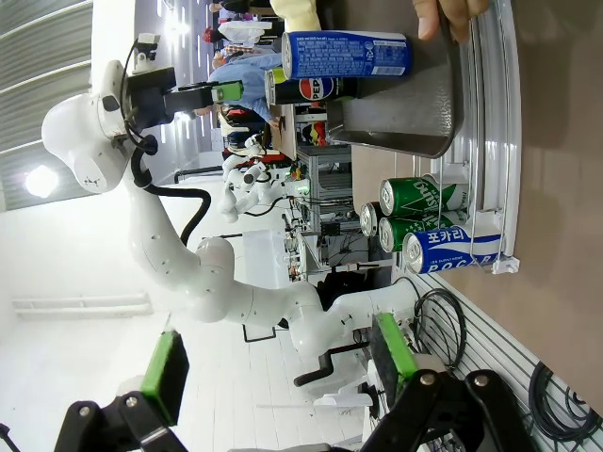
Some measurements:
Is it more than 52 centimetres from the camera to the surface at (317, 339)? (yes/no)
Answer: Yes.
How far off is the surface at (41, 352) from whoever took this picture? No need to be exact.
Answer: Approximately 315 centimetres.
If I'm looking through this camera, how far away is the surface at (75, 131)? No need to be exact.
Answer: About 43 centimetres from the camera.
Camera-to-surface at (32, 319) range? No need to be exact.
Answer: Maybe 372 centimetres.
